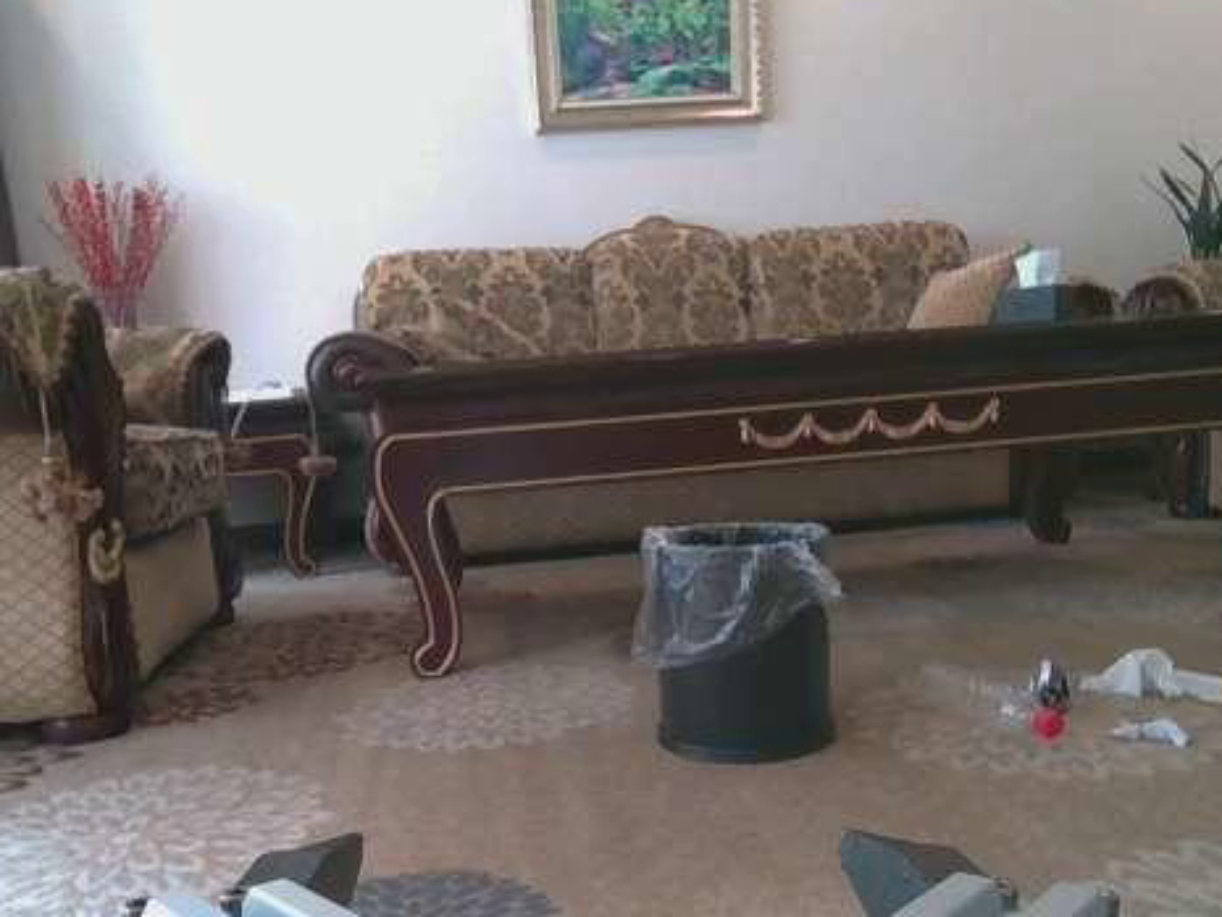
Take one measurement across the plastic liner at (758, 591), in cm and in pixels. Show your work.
Actual size ≈ 22.3 cm
Edge pixels: (646, 600), (840, 585)
Size in the image = sqrt((840 - 646)^2 + (600 - 585)^2) = 195 px
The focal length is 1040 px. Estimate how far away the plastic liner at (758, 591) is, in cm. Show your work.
Distance = focal length * actual size / size in the image = 1040 * 22.3 / 195 = 118.9 cm
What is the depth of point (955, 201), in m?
3.669
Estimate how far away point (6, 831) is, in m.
1.187
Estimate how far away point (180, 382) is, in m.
2.096
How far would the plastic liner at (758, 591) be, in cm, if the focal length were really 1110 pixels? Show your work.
Distance = focal length * actual size / size in the image = 1110 * 22.3 / 195 = 126.9 cm
